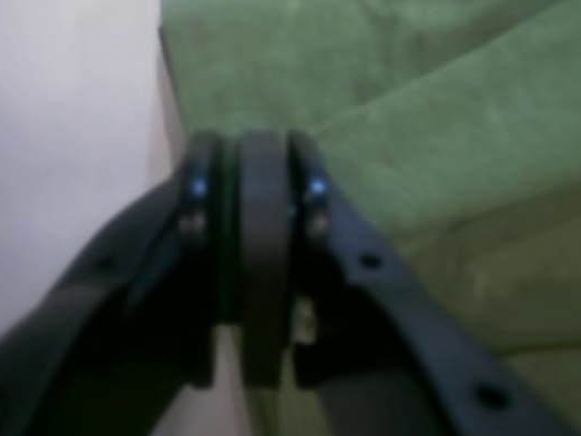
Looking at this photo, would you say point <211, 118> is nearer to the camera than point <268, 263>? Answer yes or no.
No.
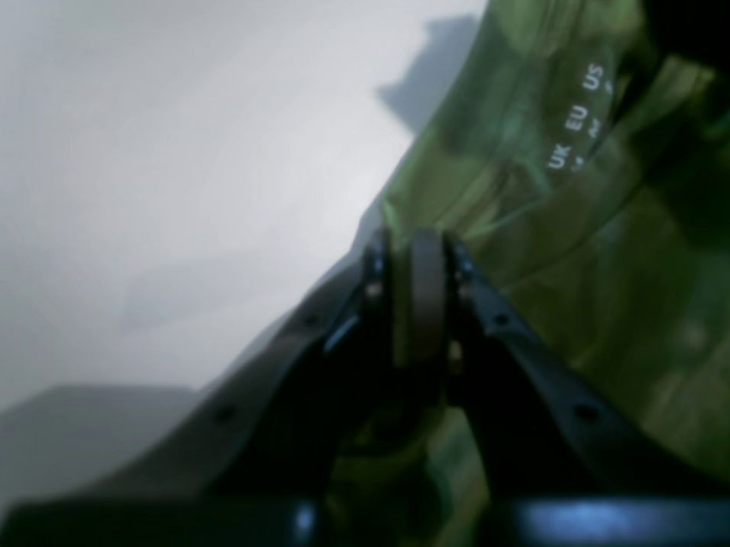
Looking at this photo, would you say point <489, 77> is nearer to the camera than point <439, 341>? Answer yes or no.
No.
